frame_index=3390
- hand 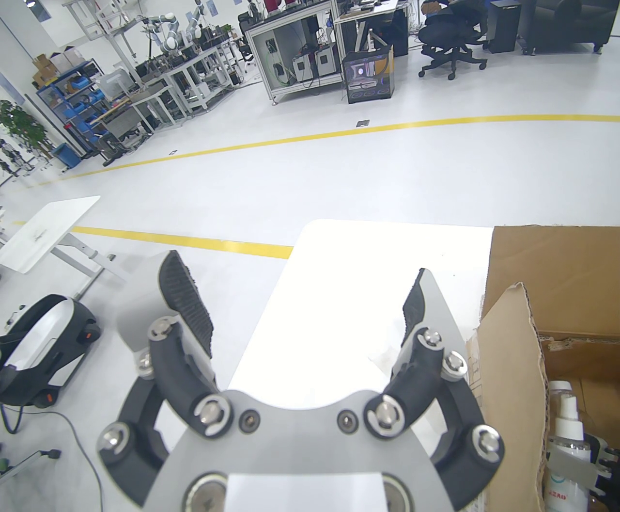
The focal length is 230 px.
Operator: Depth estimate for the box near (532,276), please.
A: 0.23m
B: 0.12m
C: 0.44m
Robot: A: 0.23m
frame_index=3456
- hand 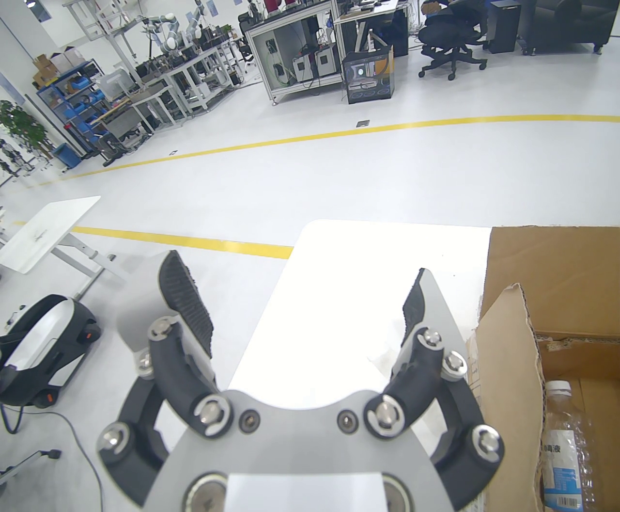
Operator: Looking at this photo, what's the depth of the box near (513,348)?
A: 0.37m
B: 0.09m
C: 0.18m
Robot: C: 0.18m
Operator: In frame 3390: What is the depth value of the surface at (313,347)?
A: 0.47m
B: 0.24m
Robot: A: 0.47m
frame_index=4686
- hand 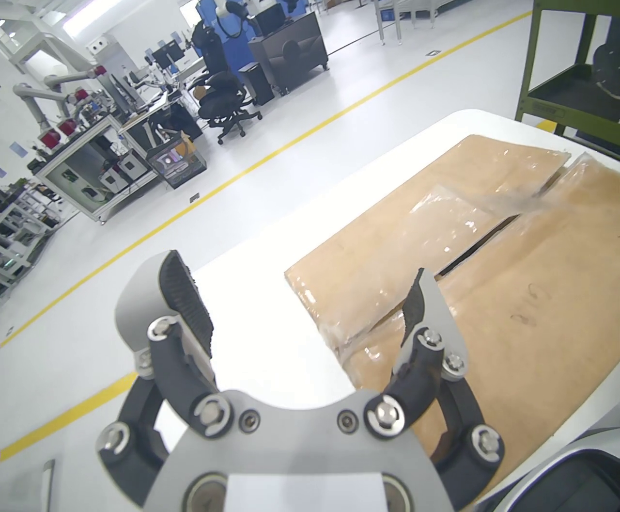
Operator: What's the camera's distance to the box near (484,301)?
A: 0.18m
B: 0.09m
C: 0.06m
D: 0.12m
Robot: A: 0.18m
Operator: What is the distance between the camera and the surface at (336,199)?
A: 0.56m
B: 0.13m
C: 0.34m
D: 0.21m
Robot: A: 0.56m
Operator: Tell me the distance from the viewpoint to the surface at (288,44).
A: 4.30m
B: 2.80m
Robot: B: 2.80m
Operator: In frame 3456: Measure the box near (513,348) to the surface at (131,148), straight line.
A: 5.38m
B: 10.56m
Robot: A: 5.38m
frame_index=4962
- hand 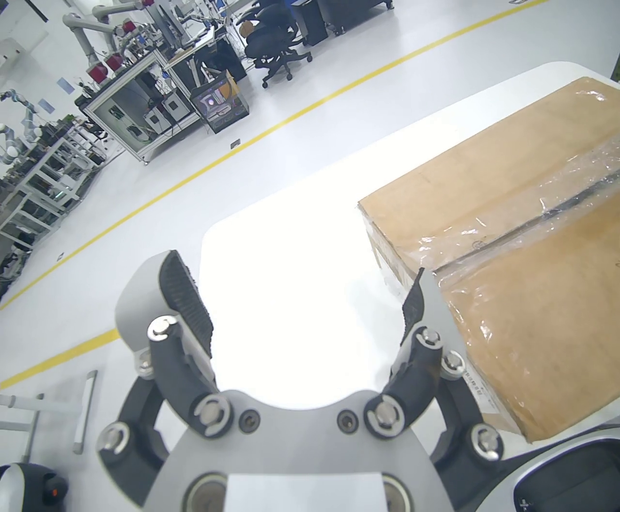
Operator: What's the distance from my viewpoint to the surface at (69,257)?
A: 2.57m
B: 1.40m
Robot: A: 2.57m
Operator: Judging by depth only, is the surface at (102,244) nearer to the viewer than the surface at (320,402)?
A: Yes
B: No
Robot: B: No
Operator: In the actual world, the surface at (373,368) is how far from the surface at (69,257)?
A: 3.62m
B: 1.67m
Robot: A: 3.62m
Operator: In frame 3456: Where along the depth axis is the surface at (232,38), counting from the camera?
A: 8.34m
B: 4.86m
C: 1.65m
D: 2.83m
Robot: B: 4.86m
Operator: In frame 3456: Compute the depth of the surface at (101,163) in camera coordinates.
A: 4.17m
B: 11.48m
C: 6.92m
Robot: A: 4.17m
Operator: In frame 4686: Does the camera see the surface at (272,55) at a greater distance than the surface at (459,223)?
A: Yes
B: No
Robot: A: Yes
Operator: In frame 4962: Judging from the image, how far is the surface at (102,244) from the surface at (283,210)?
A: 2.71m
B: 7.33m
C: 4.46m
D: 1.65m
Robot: A: 2.71m
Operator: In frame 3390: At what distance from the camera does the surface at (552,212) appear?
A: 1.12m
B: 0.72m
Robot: A: 1.12m
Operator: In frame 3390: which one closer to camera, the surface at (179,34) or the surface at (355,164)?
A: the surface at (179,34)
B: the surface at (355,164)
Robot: B: the surface at (355,164)
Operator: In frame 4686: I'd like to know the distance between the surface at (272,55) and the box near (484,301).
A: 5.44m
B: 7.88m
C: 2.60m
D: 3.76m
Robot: D: 3.76m
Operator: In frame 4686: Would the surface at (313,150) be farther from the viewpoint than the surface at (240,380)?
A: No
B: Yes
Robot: B: Yes
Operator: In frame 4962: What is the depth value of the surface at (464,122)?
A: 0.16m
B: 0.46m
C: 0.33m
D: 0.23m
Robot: B: 0.46m
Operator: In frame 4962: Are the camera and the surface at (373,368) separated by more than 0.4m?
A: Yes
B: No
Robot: B: No
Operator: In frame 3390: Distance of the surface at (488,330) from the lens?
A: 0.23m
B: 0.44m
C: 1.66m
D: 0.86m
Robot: A: 0.23m
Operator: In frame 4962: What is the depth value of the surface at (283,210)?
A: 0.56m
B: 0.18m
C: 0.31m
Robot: A: 0.56m
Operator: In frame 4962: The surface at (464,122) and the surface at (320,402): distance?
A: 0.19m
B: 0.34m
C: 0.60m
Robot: C: 0.60m
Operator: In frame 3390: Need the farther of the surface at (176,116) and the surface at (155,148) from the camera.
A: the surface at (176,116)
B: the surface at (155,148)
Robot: A: the surface at (176,116)
